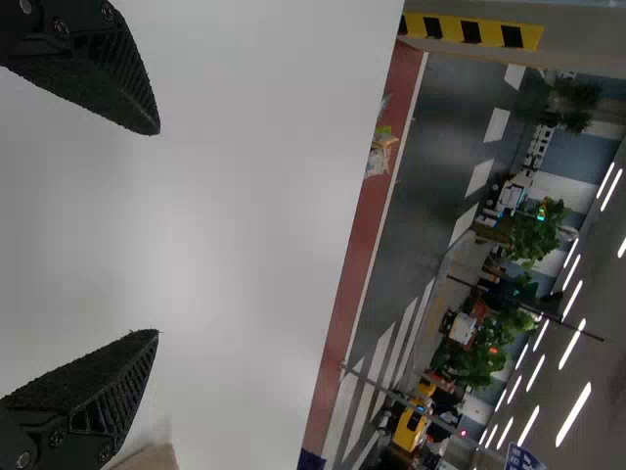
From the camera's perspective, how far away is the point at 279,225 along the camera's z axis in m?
0.45

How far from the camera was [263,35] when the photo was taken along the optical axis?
12.79 inches

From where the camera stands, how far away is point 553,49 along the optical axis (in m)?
1.70

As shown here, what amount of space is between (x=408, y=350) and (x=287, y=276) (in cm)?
700.5

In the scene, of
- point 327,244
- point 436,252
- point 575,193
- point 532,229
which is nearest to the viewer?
point 327,244

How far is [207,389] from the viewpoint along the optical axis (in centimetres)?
44.7

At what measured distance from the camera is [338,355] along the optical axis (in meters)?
3.77

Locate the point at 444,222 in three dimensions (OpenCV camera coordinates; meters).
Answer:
(1.986, -0.127, 5.766)

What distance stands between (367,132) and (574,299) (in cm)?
1035.1

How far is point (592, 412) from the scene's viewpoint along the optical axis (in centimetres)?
512.0

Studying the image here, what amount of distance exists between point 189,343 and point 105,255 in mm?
152

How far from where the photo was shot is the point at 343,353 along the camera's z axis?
12.670 ft

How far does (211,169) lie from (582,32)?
1920 mm

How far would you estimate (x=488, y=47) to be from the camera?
1894 millimetres

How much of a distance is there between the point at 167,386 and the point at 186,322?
7.2 cm

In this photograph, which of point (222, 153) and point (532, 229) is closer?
point (222, 153)

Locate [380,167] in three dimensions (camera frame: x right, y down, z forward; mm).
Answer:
(366, -342, 2079)

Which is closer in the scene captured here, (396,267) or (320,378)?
(320,378)

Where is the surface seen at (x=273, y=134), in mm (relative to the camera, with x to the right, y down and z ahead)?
(-39, -96, 383)

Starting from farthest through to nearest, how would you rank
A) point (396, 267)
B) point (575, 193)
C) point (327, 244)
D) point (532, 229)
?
point (575, 193) > point (532, 229) > point (396, 267) > point (327, 244)

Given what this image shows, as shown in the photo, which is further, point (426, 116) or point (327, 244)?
point (426, 116)

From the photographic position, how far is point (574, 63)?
189.6cm

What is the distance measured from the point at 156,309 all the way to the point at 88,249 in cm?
9.4
